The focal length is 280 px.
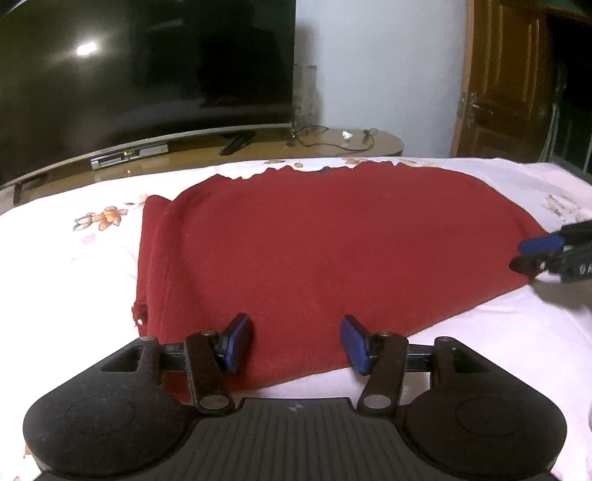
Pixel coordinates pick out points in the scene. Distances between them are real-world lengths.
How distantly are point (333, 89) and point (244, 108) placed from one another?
0.473 m

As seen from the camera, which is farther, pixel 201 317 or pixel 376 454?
pixel 201 317

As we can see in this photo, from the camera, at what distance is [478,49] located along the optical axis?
83.3cm

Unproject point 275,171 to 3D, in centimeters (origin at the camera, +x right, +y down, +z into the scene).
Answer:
(-3.0, -10.1, 32.7)

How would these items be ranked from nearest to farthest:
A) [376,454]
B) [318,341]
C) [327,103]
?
1. [376,454]
2. [318,341]
3. [327,103]

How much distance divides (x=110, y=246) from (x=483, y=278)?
1.076 feet

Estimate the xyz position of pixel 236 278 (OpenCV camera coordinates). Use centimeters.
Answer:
(-4.1, 1.6, 17.7)

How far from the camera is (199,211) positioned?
9.46 inches

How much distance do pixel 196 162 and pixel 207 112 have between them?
0.550 feet

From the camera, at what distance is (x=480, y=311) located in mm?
180

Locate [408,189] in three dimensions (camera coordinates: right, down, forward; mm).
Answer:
(125, -75, 299)

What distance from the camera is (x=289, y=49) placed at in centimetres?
63.8

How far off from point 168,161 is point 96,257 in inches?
22.68

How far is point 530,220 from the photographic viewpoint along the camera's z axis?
0.841 feet

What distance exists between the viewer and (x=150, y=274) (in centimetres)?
16.8

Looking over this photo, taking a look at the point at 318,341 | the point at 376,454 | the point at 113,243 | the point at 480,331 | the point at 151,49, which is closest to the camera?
the point at 376,454

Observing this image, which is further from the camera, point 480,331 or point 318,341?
point 480,331

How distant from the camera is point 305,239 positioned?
21.2 cm

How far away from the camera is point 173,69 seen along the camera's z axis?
1.878ft

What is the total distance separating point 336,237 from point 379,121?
1122mm

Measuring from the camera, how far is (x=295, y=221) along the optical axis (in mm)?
233

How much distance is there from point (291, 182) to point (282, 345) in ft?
0.663

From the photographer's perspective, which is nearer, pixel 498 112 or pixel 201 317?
pixel 201 317
